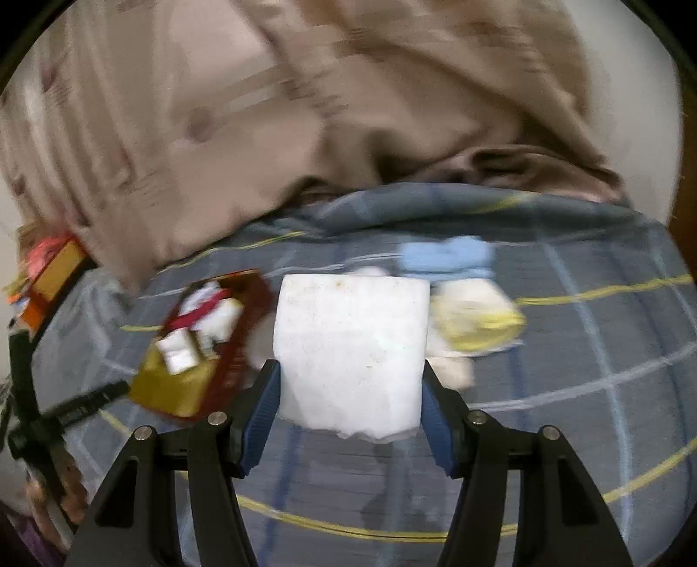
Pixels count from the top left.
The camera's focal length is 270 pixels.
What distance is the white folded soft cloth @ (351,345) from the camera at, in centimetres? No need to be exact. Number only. 11
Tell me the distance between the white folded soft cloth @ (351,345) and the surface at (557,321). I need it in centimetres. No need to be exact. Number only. 25
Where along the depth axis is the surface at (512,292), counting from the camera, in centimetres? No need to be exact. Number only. 26
